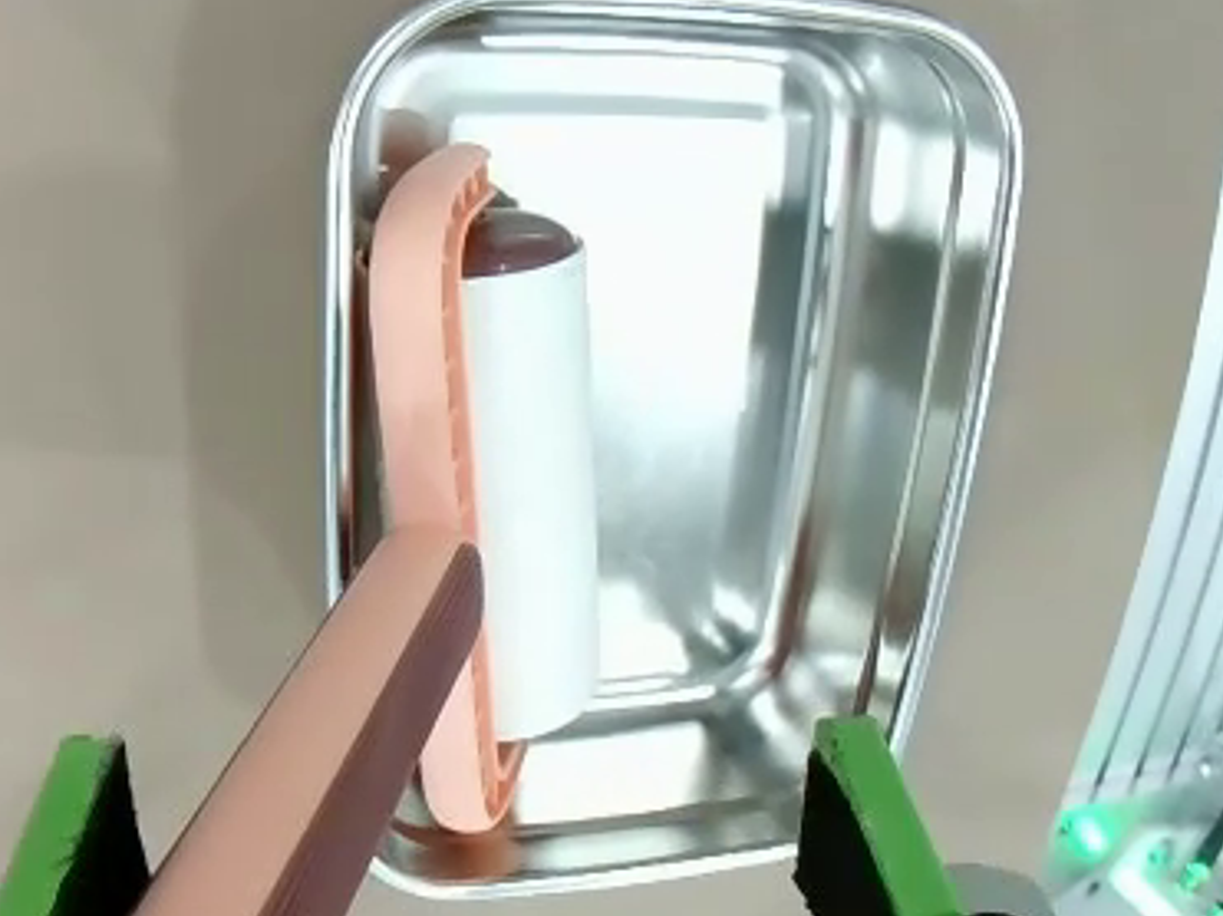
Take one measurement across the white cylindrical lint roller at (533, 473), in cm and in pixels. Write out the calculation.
Real size ≈ 10.4 cm
Edge pixels: (520, 211), (547, 734)
Size in the image = √((547 − 520)² + (734 − 211)²) = 524 px
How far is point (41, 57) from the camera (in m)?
0.218
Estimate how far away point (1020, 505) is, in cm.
29.9
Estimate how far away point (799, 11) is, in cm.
18.3
